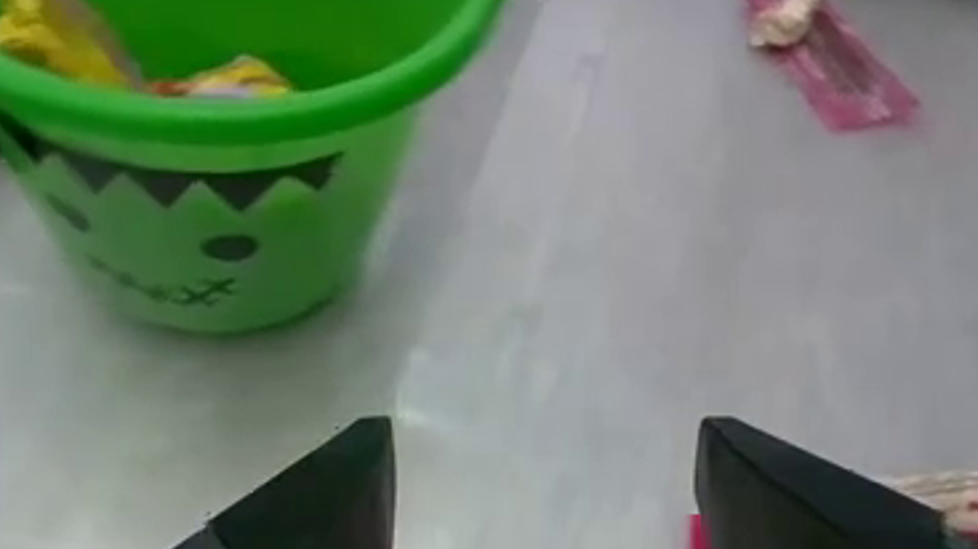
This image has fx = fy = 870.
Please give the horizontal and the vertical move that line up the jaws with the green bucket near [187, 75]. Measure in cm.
left: 12.3 cm, up: 3.0 cm
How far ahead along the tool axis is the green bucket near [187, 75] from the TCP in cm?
25.3 cm
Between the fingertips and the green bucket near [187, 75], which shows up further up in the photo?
the green bucket near [187, 75]
